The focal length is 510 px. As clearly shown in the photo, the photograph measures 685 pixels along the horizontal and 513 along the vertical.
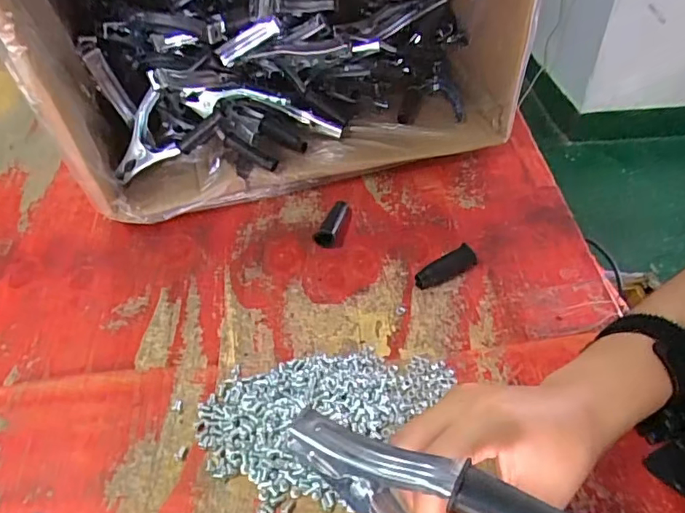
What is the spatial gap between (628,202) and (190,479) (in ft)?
5.548

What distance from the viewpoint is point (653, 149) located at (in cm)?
175.7

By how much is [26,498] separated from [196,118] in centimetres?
41.4

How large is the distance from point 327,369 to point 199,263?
19.8 centimetres

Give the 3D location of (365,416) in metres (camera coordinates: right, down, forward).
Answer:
(0.018, 0.126, 0.402)

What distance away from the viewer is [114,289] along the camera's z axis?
1.730 feet

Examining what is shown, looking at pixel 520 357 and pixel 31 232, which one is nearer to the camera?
pixel 520 357

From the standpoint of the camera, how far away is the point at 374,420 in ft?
1.322

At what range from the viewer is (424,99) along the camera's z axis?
0.690 m

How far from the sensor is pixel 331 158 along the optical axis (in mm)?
613

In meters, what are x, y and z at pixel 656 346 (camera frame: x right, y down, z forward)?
(0.185, 0.053, 0.297)

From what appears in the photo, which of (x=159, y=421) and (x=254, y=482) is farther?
(x=159, y=421)

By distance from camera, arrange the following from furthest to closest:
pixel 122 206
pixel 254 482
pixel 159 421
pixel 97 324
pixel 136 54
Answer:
pixel 136 54, pixel 122 206, pixel 97 324, pixel 159 421, pixel 254 482

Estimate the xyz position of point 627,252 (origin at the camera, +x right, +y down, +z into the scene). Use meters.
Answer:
(0.870, -0.011, 1.550)

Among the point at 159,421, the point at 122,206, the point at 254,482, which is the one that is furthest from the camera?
the point at 122,206

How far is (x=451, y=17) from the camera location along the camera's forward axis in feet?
2.154

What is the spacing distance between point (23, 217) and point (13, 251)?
0.057 metres

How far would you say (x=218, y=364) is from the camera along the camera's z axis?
458 millimetres

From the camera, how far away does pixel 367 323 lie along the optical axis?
18.86 inches

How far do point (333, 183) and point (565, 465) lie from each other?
0.425 meters

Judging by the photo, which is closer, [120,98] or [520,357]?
[520,357]

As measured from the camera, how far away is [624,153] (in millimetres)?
1769

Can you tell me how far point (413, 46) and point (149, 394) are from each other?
0.532 meters
